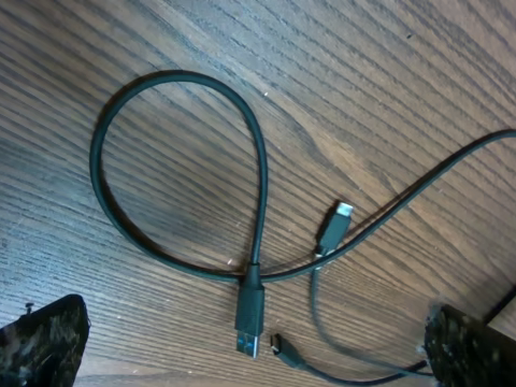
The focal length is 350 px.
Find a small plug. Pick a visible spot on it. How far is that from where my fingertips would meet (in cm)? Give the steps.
Where the fingertips would meet: pixel (257, 317), depth ≈ 9.5 cm
Small plug: pixel (252, 290), depth ≈ 18.9 cm
Ahead = object depth − fingertip depth = 18.9 − 9.5 = 9.4 cm
Right of the fingertips ≈ -0.4 cm
Down from the fingertips ≈ 1.8 cm
Distance = √(ahead² + right² + down²) = √(9.4² + (-0.4)² + 1.8²) = 9.6 cm
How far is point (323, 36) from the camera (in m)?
0.152
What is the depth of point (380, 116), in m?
0.181
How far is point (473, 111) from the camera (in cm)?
20.1
